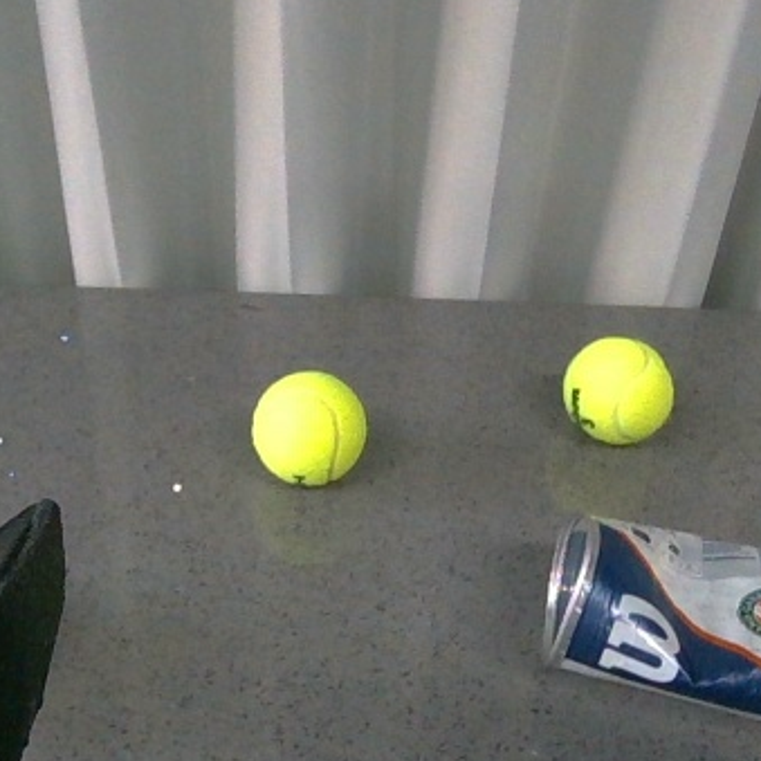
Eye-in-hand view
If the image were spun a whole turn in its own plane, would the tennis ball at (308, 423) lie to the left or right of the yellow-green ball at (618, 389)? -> left
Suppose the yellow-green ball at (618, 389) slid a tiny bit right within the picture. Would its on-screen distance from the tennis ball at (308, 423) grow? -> yes
